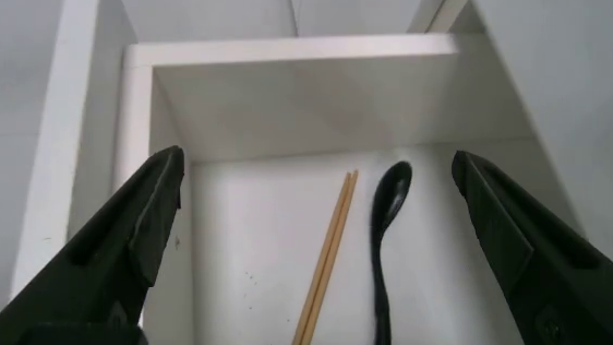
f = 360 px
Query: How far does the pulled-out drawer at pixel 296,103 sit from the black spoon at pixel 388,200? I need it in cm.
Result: That's roughly 13.0cm.
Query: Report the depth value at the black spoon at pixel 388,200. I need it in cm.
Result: I'd say 33.3cm.
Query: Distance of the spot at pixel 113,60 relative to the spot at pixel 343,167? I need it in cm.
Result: Just about 22.0cm.
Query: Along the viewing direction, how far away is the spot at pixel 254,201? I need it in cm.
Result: Close to 33.1cm.
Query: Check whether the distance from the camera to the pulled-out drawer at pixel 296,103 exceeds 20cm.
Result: yes
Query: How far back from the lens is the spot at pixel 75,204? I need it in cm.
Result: About 14.3cm.
